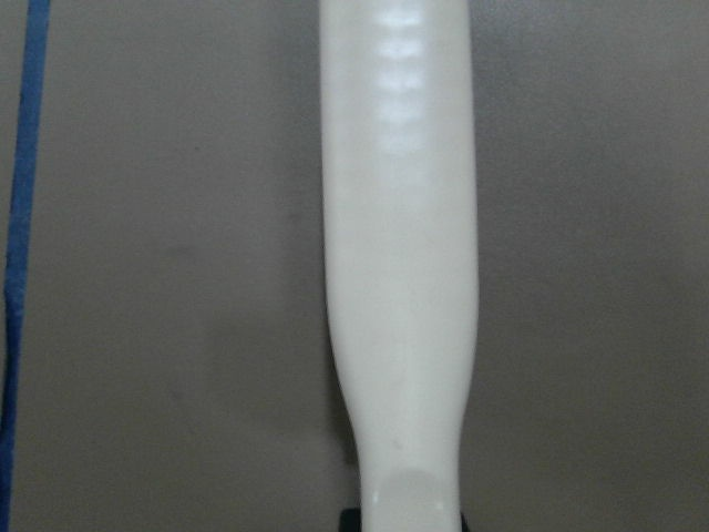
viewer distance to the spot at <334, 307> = 13.5cm
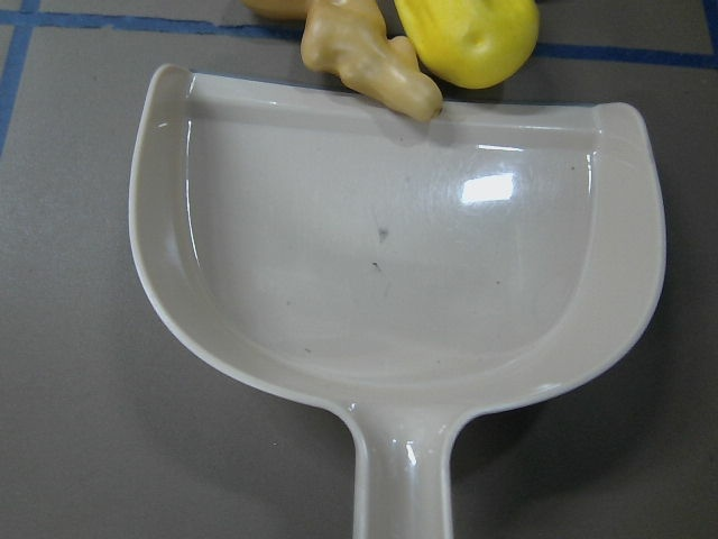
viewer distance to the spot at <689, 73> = 29.7cm
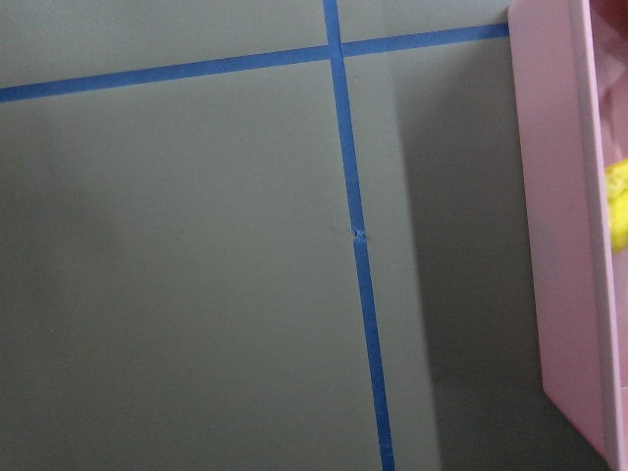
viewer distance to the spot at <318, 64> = 33.3cm
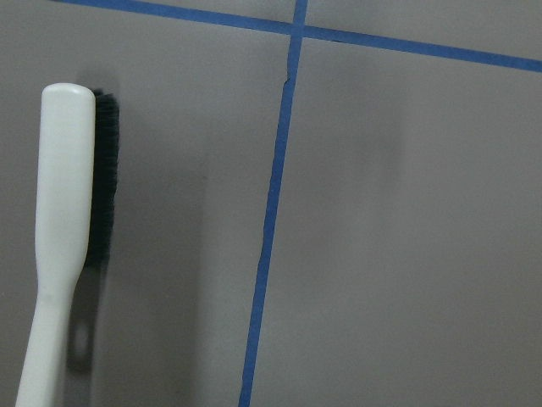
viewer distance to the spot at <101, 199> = 34.6cm
